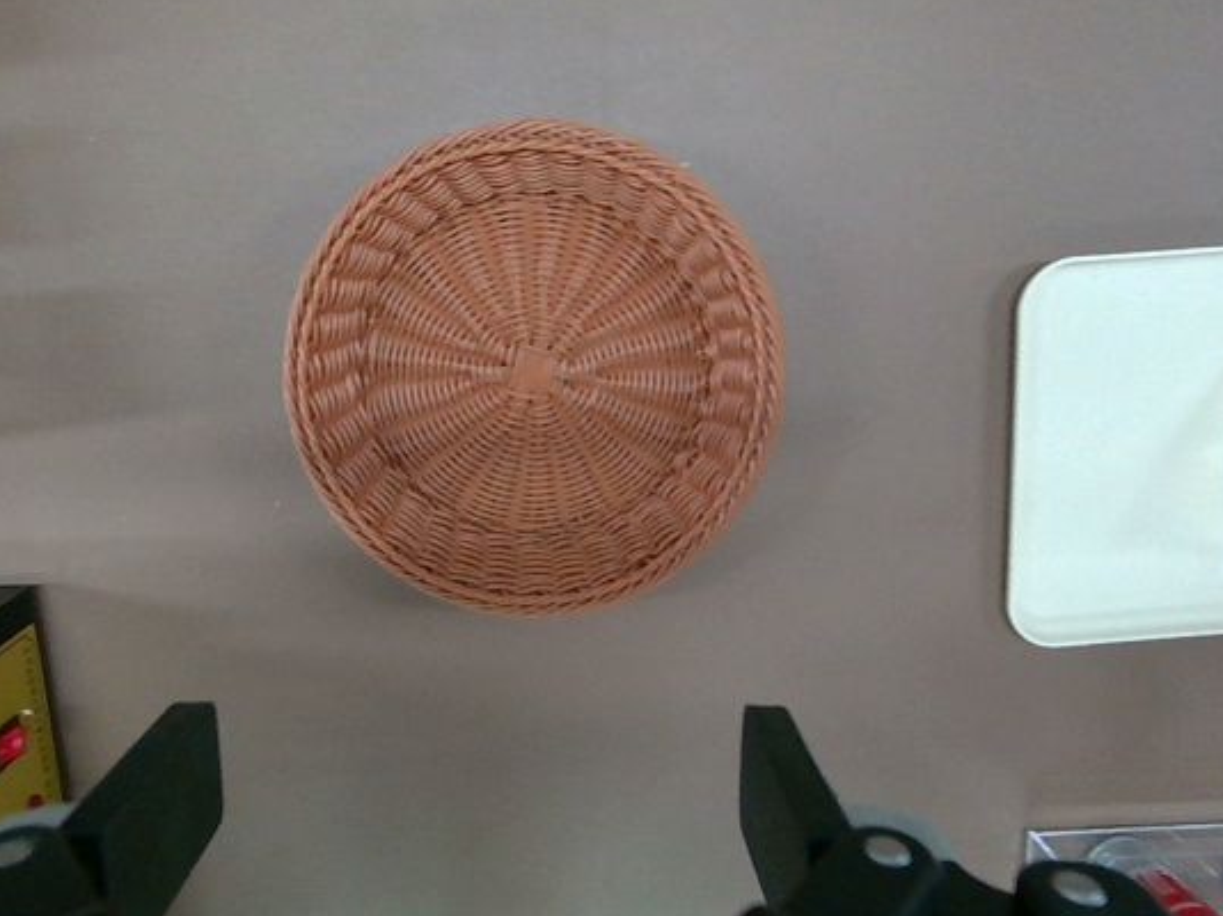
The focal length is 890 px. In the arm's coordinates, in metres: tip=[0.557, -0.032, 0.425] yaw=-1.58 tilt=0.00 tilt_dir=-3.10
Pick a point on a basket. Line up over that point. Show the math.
Basket: pixel (537, 362)
Going straight down, the gripper lands at: (530, 405)
Gap right in the picture ≈ 0.005 m
Gap up in the picture ≈ 0.027 m
Picture right, in the arm's axes = (cos(yaw), sin(yaw)) = (cos(-1.58), sin(-1.58)) = (-0.009, -1.000)
Picture up, in the arm's axes = (-sin(yaw), cos(yaw)) = (1.000, -0.009)
Move = gap right × picture right + gap up × picture up = 0.005 × (-0.009, -1.000) + 0.027 × (1.000, -0.009) = (0.027, -0.005) m
Goal = tip + move = (0.557, -0.032) + (0.027, -0.005) = (0.584, -0.037) m
Distance to move = √(0.027² + (-0.005)²) = 0.027 m
Lined up to begin with (within 0.02 m)? 0.027 ≥ 0.02, so no
